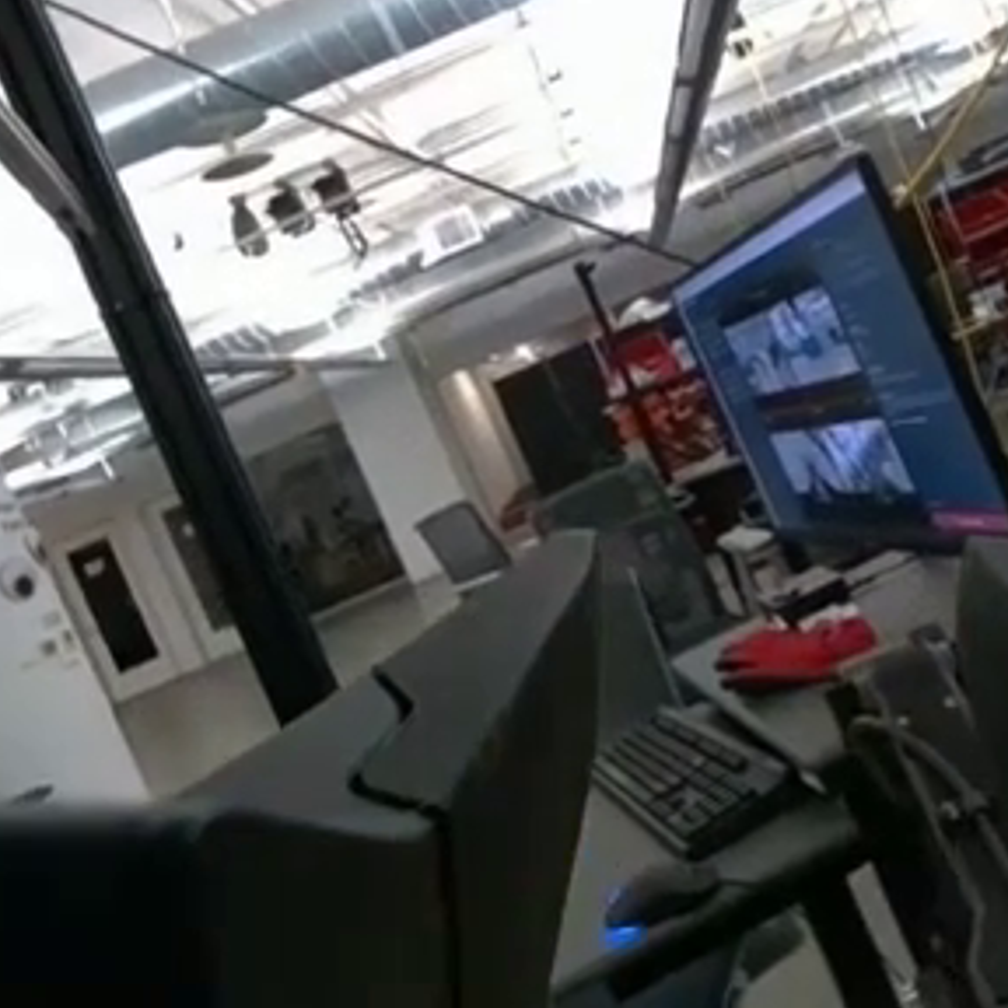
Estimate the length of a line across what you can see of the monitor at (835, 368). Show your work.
Real size ≈ 41.5 cm
Opposite edges: (766, 217), (917, 549)
Size in pixels = √((917 - 766)² + (549 - 217)²) = 365 px
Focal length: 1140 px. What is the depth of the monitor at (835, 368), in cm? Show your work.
Distance from the camera = focal length × real size / size in pixels = 1140 × 41.5 / 365 = 129.6 cm
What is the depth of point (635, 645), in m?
2.055
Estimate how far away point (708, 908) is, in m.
1.138
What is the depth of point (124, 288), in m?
0.730
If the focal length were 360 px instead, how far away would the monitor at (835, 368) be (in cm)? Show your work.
Distance from the camera = focal length × real size / size in pixels = 360 × 41.5 / 365 = 40.9 cm
